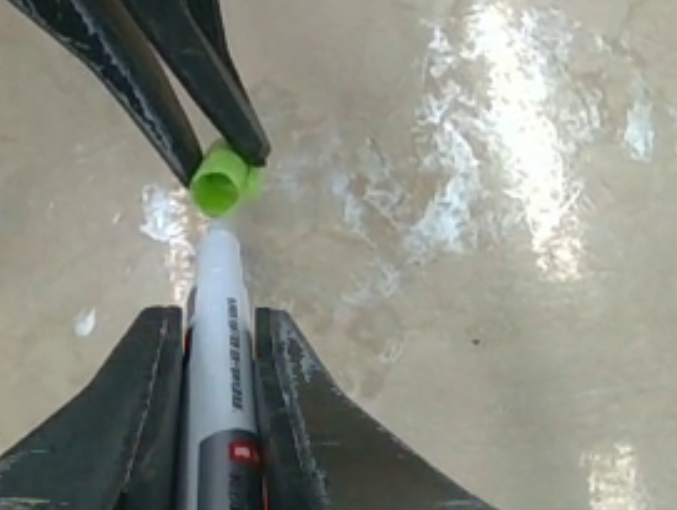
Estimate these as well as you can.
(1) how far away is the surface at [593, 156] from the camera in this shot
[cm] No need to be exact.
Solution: 34 centimetres from the camera.
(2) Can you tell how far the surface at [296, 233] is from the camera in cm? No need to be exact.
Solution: Around 35 centimetres.
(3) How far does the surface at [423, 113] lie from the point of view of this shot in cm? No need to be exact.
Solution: 36 centimetres, roughly.
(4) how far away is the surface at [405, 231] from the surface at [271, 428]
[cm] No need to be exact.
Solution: approx 24 centimetres
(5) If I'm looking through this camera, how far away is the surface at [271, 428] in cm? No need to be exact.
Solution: About 10 centimetres from the camera.
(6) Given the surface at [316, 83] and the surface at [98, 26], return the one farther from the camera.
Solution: That's the surface at [316, 83].
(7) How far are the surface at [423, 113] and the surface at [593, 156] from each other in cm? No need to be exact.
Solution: Around 6 centimetres.
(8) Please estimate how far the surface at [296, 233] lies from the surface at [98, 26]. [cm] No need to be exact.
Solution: Somewhere around 16 centimetres.
